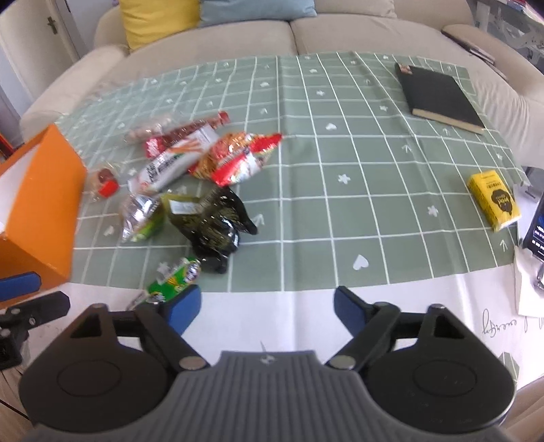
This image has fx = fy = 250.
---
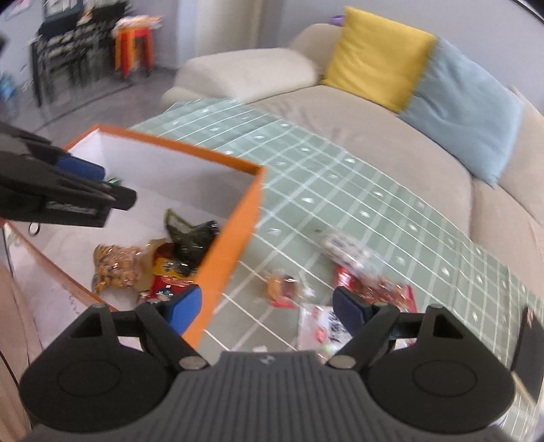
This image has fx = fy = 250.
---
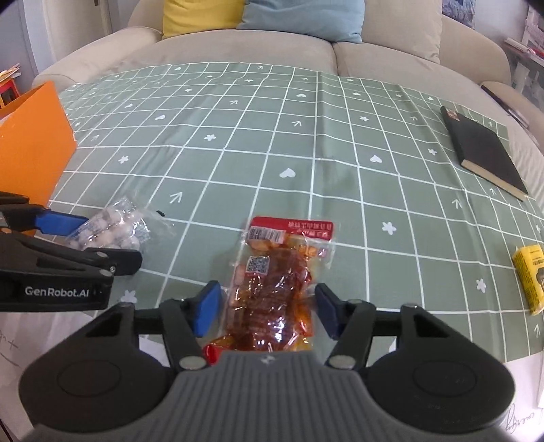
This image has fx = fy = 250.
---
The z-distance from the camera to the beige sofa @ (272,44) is 21.4 inches.
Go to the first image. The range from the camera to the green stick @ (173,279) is 8.2 inches.
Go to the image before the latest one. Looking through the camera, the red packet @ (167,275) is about 10.9 inches away.
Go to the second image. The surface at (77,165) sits 6.2 inches from the camera.
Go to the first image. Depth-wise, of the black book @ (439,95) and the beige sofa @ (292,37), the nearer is the black book.
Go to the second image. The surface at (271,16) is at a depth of 78.8 inches.
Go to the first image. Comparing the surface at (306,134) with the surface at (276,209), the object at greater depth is the surface at (306,134).
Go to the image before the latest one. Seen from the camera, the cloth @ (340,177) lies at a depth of 19.5 inches.
